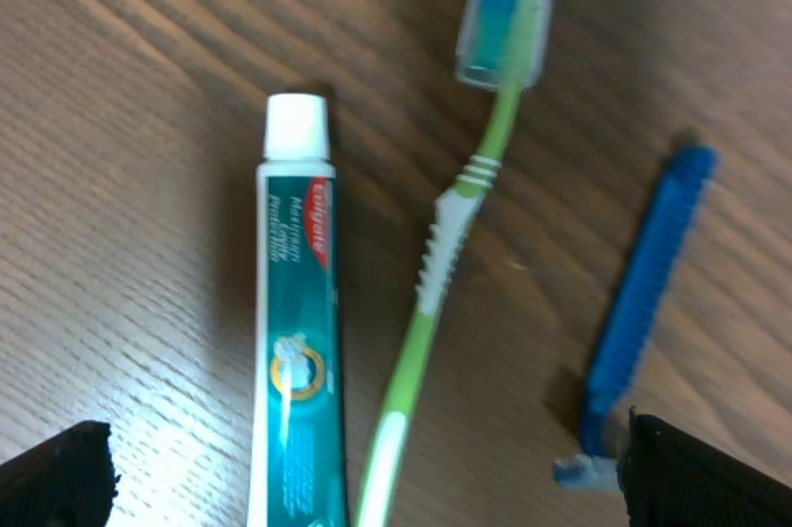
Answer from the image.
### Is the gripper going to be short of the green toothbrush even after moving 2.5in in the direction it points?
yes

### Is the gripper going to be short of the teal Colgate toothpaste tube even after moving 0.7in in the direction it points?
yes

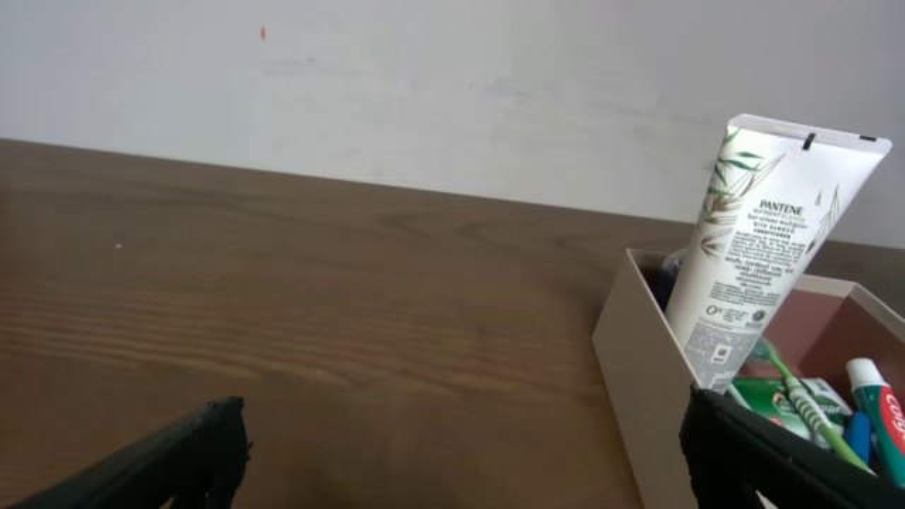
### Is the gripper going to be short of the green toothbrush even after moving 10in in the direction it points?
no

